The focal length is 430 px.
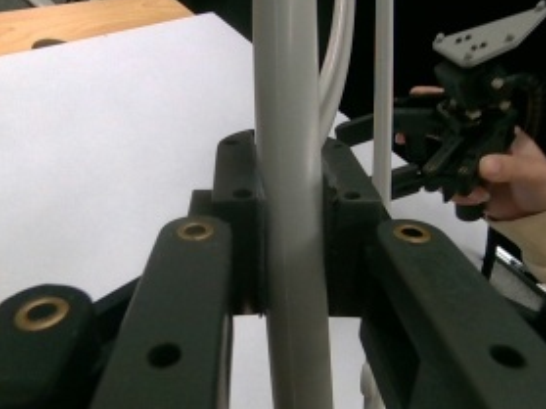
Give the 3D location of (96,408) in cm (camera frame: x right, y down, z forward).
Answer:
(-1.9, 2.2, 4.6)

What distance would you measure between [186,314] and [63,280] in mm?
269

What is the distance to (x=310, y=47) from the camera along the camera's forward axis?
89 millimetres

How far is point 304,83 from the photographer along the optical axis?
0.089 m

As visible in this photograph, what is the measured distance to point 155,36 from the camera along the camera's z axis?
0.540 meters

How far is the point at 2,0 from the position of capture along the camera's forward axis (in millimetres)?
1507

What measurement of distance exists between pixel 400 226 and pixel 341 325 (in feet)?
0.975

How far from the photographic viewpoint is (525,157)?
0.342 m

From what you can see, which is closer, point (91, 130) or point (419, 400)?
point (419, 400)

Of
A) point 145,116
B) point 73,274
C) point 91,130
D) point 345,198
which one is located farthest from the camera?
point 145,116

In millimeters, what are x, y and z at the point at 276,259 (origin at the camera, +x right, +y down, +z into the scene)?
(1, 12, 90)

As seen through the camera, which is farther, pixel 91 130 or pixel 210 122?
pixel 210 122

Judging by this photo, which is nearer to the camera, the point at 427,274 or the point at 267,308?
the point at 427,274

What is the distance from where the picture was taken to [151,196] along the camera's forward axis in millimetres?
368

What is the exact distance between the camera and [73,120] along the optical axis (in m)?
0.390

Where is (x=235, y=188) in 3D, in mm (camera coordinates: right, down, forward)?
(-8, -3, 92)

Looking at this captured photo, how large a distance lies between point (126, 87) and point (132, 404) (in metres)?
0.453

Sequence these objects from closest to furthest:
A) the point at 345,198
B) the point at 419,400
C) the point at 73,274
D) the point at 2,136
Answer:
the point at 419,400 → the point at 345,198 → the point at 73,274 → the point at 2,136

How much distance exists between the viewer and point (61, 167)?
0.351 meters

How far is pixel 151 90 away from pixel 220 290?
43.9 cm

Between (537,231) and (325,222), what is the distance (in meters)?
0.357

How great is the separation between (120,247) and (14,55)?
250mm

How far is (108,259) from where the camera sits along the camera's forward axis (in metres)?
0.314
